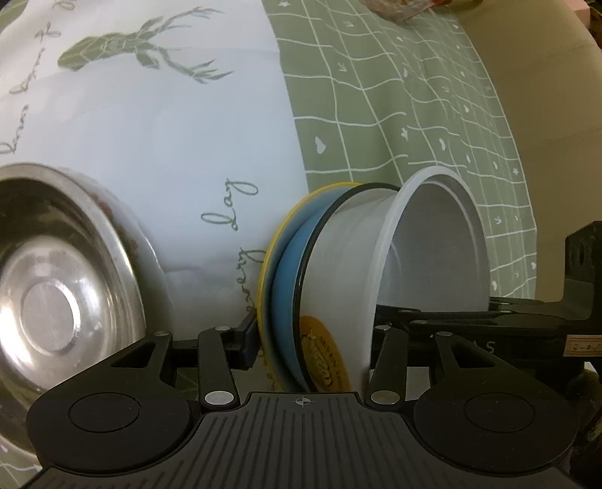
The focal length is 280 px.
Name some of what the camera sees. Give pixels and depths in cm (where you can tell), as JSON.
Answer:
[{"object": "steel bowl", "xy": [56, 293]}, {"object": "blue bowl", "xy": [289, 285]}, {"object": "white plastic bowl", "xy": [432, 245], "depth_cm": 17.0}, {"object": "yellow plate", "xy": [269, 256]}, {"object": "tablecloth", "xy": [150, 131], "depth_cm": 17.2}]

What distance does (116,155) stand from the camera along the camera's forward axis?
0.527 ft

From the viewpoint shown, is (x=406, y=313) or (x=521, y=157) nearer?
(x=406, y=313)

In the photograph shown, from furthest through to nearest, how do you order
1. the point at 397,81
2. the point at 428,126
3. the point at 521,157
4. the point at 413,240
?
the point at 521,157, the point at 428,126, the point at 397,81, the point at 413,240

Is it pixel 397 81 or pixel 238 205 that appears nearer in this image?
pixel 238 205

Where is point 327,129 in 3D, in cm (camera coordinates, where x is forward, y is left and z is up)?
(23.5, -2.5, 10.6)

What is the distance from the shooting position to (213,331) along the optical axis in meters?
0.101

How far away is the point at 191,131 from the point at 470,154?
14.98 inches

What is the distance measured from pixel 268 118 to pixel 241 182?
6.2cm

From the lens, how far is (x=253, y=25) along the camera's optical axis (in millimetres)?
216

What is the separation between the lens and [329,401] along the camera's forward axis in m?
0.062

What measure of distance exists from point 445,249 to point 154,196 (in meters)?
0.196

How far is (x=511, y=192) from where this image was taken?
1.315ft

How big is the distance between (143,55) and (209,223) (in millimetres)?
164

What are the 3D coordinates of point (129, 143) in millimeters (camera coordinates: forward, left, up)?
(165, 121, 76)

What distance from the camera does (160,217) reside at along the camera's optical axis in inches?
6.78

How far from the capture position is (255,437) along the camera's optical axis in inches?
1.92

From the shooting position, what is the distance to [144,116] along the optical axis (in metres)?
0.170
